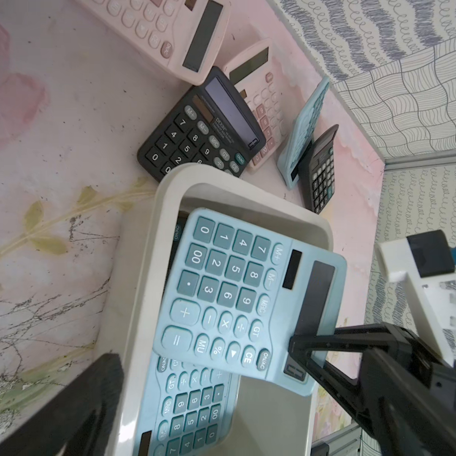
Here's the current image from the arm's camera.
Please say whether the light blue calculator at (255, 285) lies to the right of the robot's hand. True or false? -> true
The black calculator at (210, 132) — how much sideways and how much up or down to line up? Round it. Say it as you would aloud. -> four centimetres to the left, then four centimetres up
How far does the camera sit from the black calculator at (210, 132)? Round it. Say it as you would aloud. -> thirty-two centimetres
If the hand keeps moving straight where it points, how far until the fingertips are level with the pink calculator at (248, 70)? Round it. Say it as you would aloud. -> thirty-four centimetres
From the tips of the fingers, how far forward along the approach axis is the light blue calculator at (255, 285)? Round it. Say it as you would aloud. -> eleven centimetres
